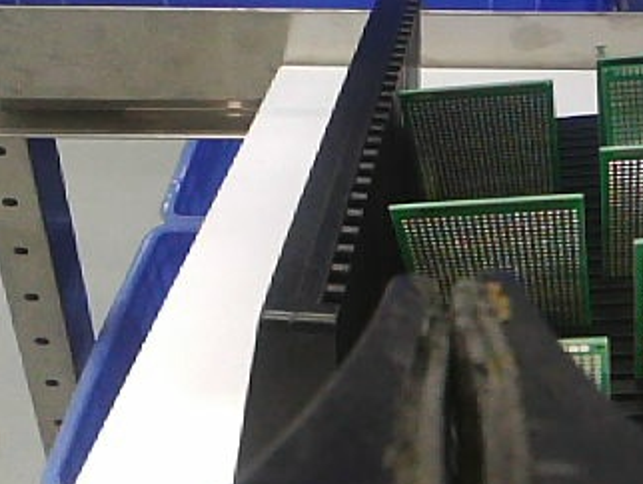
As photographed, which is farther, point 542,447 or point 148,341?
point 148,341

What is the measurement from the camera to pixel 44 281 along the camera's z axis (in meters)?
0.896

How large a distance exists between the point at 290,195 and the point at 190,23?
18.0 cm

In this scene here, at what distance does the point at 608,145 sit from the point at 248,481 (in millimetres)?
317

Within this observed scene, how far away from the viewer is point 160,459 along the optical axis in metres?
0.354

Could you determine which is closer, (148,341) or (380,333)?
(380,333)

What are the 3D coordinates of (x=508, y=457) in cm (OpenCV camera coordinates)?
(1.6, 1.8, 8.5)

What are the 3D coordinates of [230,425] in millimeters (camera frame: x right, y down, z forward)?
(-31, 63, 365)

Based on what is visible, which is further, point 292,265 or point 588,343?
point 588,343

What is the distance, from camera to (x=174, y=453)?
35.6 cm

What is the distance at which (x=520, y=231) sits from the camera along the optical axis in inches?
12.10

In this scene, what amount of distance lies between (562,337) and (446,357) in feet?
0.792

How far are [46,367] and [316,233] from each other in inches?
28.23

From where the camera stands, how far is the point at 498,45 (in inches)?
23.24

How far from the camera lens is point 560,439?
81 mm

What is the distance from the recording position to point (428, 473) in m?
0.085

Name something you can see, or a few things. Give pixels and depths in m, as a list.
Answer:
- black slotted rack [324,221]: 0.296 m

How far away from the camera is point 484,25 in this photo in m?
0.583
